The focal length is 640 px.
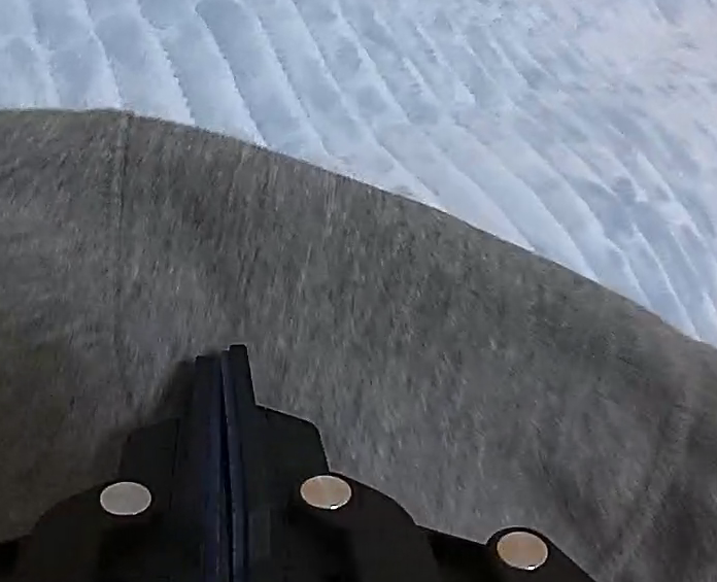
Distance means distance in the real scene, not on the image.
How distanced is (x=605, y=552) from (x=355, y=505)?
87 millimetres

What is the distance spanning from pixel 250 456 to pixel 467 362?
2.40 inches

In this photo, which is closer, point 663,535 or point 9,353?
point 9,353

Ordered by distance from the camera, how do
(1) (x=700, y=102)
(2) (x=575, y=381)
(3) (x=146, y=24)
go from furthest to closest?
(1) (x=700, y=102) → (3) (x=146, y=24) → (2) (x=575, y=381)

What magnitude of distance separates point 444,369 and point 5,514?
8.8 centimetres

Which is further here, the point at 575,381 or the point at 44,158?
the point at 575,381

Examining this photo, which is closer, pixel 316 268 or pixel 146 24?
pixel 316 268

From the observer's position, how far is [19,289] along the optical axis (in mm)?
103

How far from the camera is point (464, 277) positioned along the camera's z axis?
0.138 metres

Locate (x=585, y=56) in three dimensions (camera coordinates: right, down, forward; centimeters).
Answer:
(10.7, -9.9, 25.9)

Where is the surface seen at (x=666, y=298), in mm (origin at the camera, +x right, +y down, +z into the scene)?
(102, 5, 192)

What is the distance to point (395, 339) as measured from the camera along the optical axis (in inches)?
5.09

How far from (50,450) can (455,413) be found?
0.259 feet

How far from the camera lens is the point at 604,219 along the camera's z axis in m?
0.196

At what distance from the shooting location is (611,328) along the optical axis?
147 millimetres

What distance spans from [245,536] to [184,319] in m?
0.052

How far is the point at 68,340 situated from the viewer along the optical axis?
0.104 meters

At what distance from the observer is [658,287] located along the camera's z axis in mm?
192

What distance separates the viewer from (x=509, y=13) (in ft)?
0.825

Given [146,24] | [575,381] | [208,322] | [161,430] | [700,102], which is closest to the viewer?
[161,430]

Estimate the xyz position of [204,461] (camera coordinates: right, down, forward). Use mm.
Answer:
(-21, 24, 85)

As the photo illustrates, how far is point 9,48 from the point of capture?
0.146m
